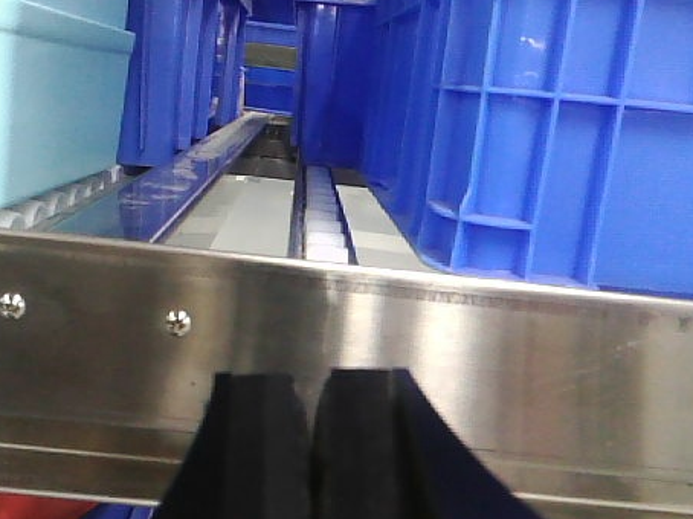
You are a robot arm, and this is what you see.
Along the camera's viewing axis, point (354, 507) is 8.6 centimetres out.
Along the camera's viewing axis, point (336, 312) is 26.0 centimetres out.
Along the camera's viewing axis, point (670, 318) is 26.9 centimetres out.
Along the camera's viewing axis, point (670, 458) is 28.1 centimetres out.
